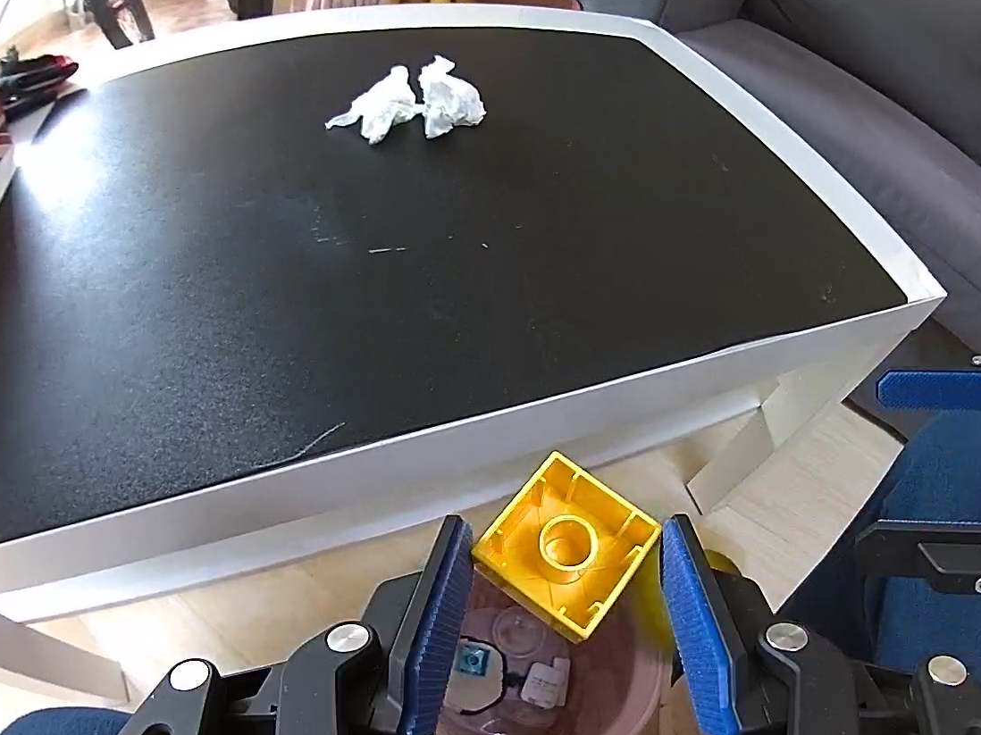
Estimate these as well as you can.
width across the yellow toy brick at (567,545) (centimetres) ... 3
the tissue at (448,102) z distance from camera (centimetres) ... 30
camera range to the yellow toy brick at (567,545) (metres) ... 0.12
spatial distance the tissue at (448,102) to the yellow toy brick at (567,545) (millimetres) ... 296
